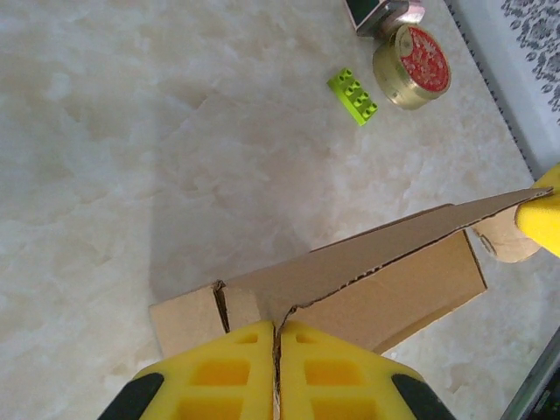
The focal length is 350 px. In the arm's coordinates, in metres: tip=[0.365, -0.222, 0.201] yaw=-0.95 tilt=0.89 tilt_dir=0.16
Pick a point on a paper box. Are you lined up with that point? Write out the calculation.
Paper box: pixel (398, 293)
Spot straight below the gripper: (157, 329)
Gap right in the picture ≈ 0.079 m
Gap up in the picture ≈ 0.018 m
Picture right, in the arm's axes = (cos(yaw), sin(yaw)) = (cos(-0.95), sin(-0.95)) = (0.582, -0.813)
Picture up, in the arm's axes = (-sin(yaw), cos(yaw)) = (0.813, 0.582)
Move = gap right · picture right + gap up · picture up = 0.079 · (0.582, -0.813) + 0.018 · (0.813, 0.582) = (0.061, -0.054) m
New position = tip + move = (0.365, -0.222) + (0.061, -0.054) = (0.426, -0.276) m
Distance to move = √(0.061² + (-0.054)²) = 0.081 m
Lined up (within 0.02 m)? 0.081 ≥ 0.02, so no
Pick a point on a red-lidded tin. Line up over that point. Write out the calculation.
Red-lidded tin: pixel (413, 66)
Spot straight below the gripper: (157, 329)
Gap right in the picture ≈ 0.255 m
Gap up in the picture ≈ 0.300 m
Picture right, in the arm's axes = (cos(yaw), sin(yaw)) = (cos(-0.95), sin(-0.95)) = (0.582, -0.813)
Picture up, in the arm's axes = (-sin(yaw), cos(yaw)) = (0.813, 0.582)
Move = gap right · picture right + gap up · picture up = 0.255 · (0.582, -0.813) + 0.300 · (0.813, 0.582) = (0.392, -0.033) m
New position = tip + move = (0.365, -0.222) + (0.392, -0.033) = (0.757, -0.255) m
Distance to move = √(0.392² + (-0.033)²) = 0.393 m
Lined up to begin with (within 0.02 m)? 0.393 ≥ 0.02, so no
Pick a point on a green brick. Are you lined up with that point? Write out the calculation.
Green brick: pixel (353, 96)
Spot straight below the gripper: (157, 329)
Gap right in the picture ≈ 0.186 m
Gap up in the picture ≈ 0.252 m
Picture right, in the arm's axes = (cos(yaw), sin(yaw)) = (cos(-0.95), sin(-0.95)) = (0.582, -0.813)
Picture up, in the arm's axes = (-sin(yaw), cos(yaw)) = (0.813, 0.582)
Move = gap right · picture right + gap up · picture up = 0.186 · (0.582, -0.813) + 0.252 · (0.813, 0.582) = (0.313, -0.005) m
New position = tip + move = (0.365, -0.222) + (0.313, -0.005) = (0.678, -0.227) m
Distance to move = √(0.313² + (-0.005)²) = 0.313 m
Lined up (within 0.02 m)? 0.313 ≥ 0.02, so no
